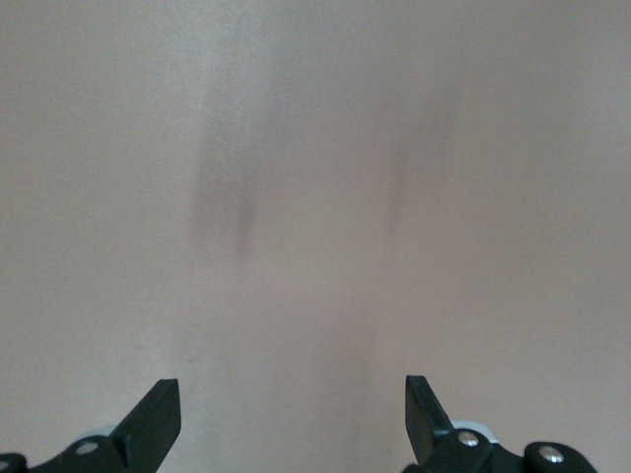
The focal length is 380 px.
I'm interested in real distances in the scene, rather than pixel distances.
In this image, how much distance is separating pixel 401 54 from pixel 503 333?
208 millimetres

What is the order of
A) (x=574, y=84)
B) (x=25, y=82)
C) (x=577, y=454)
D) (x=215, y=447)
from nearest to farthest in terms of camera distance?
(x=577, y=454)
(x=25, y=82)
(x=215, y=447)
(x=574, y=84)

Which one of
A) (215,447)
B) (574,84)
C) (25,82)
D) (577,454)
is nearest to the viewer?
(577,454)

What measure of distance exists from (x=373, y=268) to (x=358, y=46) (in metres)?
0.144

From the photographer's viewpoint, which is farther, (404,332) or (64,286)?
(404,332)

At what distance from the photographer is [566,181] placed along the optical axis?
27.6 cm

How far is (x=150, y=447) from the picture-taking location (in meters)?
0.124

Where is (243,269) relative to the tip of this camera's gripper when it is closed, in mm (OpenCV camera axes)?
(-37, -44, 78)

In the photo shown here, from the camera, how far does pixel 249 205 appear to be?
0.788 feet

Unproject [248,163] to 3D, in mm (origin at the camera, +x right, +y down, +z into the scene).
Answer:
(-43, -48, 238)

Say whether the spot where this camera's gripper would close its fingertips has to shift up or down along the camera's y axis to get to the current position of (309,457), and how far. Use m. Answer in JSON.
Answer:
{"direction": "down", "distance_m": 0.086}

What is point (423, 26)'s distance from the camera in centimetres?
25.0

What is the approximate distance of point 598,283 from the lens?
28.7 centimetres

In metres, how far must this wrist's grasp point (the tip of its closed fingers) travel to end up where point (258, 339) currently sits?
0.088

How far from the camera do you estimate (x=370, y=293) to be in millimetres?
258

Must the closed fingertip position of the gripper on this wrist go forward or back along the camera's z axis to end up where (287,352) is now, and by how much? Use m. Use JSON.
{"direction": "forward", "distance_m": 0.087}

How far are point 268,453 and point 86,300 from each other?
153mm

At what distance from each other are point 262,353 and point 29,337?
5.44 inches

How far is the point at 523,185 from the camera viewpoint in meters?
0.271

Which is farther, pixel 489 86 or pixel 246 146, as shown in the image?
pixel 489 86

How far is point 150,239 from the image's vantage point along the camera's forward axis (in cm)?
23.2

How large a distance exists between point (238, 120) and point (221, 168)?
3.1 centimetres

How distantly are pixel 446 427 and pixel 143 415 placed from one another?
3.74 inches

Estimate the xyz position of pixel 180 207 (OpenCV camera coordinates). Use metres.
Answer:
(-0.084, -0.020, 0.233)

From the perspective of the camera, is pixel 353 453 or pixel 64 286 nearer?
pixel 64 286

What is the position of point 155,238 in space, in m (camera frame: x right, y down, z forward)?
(-0.100, -0.001, 0.232)

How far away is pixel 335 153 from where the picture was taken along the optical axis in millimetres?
247
